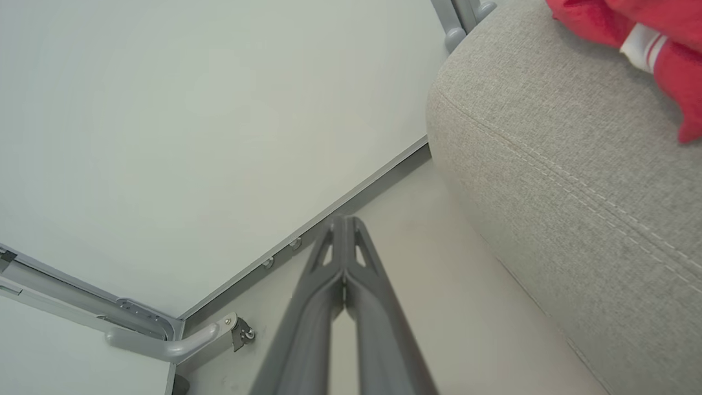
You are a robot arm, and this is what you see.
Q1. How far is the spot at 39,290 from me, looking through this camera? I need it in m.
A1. 0.619 m.

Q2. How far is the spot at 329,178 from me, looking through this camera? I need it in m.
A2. 0.705 m.

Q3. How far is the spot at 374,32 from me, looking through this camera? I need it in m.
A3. 0.554 m.

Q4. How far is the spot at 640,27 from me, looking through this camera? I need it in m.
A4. 0.171 m.

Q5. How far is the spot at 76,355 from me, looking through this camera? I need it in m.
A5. 0.572 m.

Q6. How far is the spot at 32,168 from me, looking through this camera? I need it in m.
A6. 0.525 m.

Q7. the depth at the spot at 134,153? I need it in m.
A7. 0.563 m.

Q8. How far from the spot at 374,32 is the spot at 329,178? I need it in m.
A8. 0.301 m.

